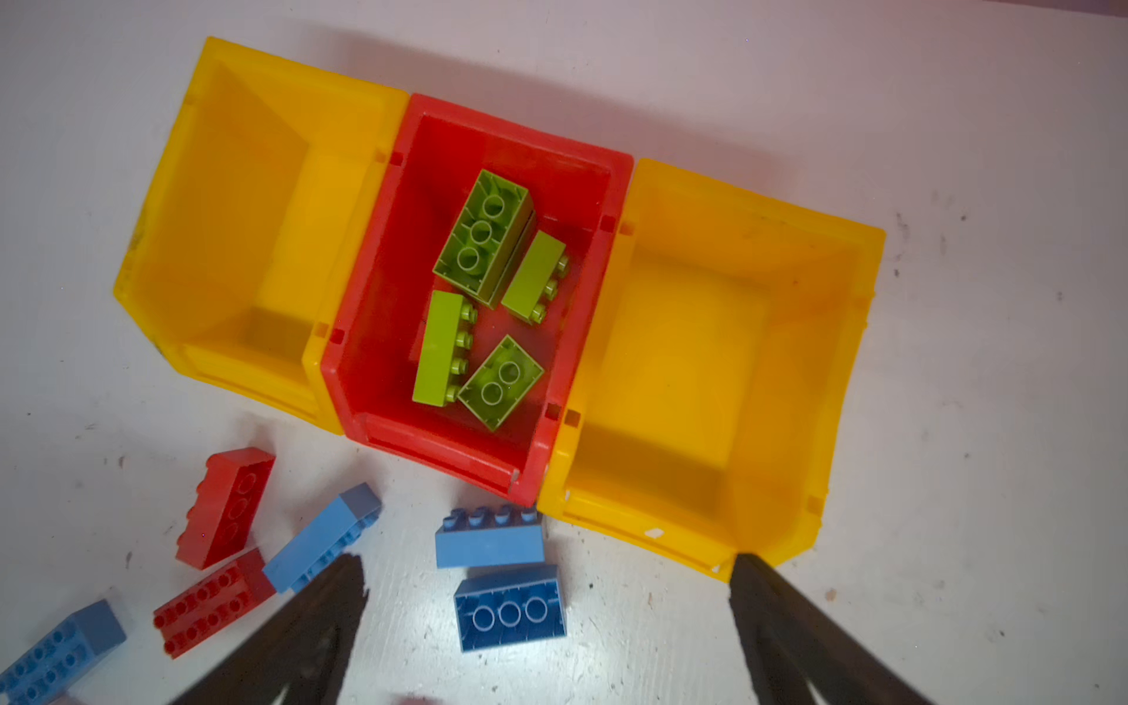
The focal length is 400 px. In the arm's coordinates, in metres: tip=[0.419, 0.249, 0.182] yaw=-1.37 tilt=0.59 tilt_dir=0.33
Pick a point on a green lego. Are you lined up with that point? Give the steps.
Green lego: at (507, 375)
Going straight down, the gripper lands at: (556, 483)
Offset right in the image ~ -0.032 m
Offset up in the image ~ 0.053 m
Image right, in the arm's axes = (cos(yaw), sin(yaw)) = (cos(-1.37), sin(-1.37)) = (0.199, -0.980)
Image up, in the arm's axes = (-sin(yaw), cos(yaw)) = (0.980, 0.199)
Move = offset right * image right + offset up * image up = -0.032 * (0.199, -0.980) + 0.053 * (0.980, 0.199) = (0.046, 0.042) m
Goal = tip + move = (0.419, 0.249) + (0.046, 0.042) = (0.465, 0.291) m
Distance to move = sqrt(0.046**2 + 0.042**2) = 0.062 m
Lined up (within 0.02 m)? 0.062 >= 0.02, so no
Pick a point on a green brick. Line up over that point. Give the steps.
Green brick: at (534, 285)
Going straight down, the gripper lands at: (556, 483)
Offset right in the image ~ -0.014 m
Offset up in the image ~ 0.103 m
Image right, in the arm's axes = (cos(yaw), sin(yaw)) = (cos(-1.37), sin(-1.37)) = (0.199, -0.980)
Image up, in the arm's axes = (-sin(yaw), cos(yaw)) = (0.980, 0.199)
Move = offset right * image right + offset up * image up = -0.014 * (0.199, -0.980) + 0.103 * (0.980, 0.199) = (0.098, 0.034) m
Goal = tip + move = (0.419, 0.249) + (0.098, 0.034) = (0.517, 0.283) m
Distance to move = sqrt(0.098**2 + 0.034**2) = 0.104 m
Lined up before the move (within 0.02 m)? 0.104 >= 0.02, so no
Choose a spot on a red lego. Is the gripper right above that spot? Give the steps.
Red lego: at (229, 493)
Going straight down, the gripper lands at: (556, 483)
Offset right in the image ~ -0.206 m
Offset up in the image ~ -0.014 m
Image right, in the arm's axes = (cos(yaw), sin(yaw)) = (cos(-1.37), sin(-1.37)) = (0.199, -0.980)
Image up, in the arm's axes = (-sin(yaw), cos(yaw)) = (0.980, 0.199)
Move = offset right * image right + offset up * image up = -0.206 * (0.199, -0.980) + (-0.014) * (0.980, 0.199) = (-0.055, 0.199) m
Goal = tip + move = (0.419, 0.249) + (-0.055, 0.199) = (0.364, 0.448) m
Distance to move = sqrt((-0.055)**2 + 0.199**2) = 0.206 m
Lined up (within 0.02 m)? 0.206 >= 0.02, so no
